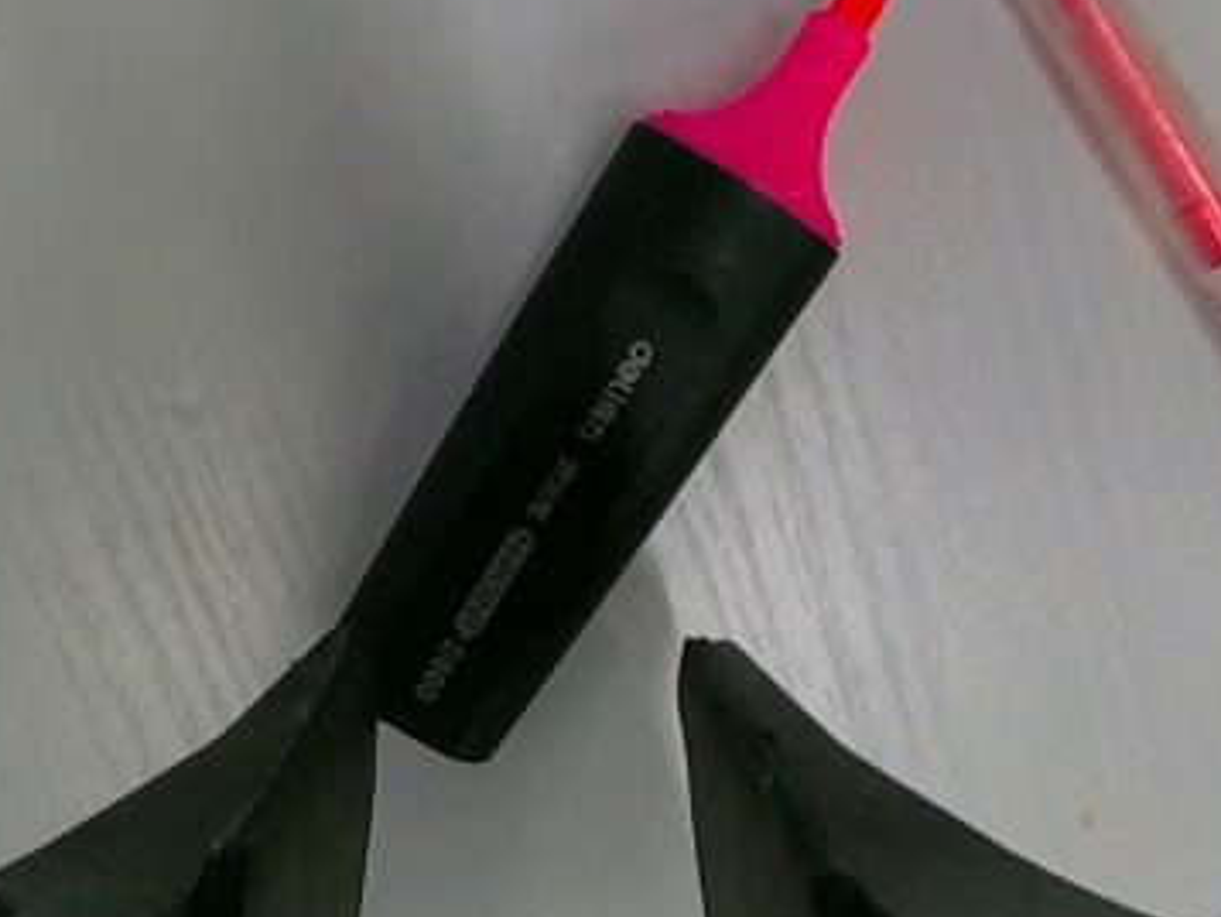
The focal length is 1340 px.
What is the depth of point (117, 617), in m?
0.160
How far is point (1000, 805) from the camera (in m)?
0.171
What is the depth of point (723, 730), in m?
0.126
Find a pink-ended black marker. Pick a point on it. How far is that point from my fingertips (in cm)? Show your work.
Where the fingertips would meet: pixel (542, 679), depth ≈ 14.9 cm
Pink-ended black marker: pixel (702, 237), depth ≈ 14.2 cm
Forward = object depth − fingertip depth = 14.2 − 14.9 = -0.7 cm
Right of the fingertips ≈ 1.7 cm
Down from the fingertips ≈ -4.8 cm
Total distance = √(forward² + right² + down²) = √((-0.7)² + 1.7² + (-4.8)²) = 5.1 cm
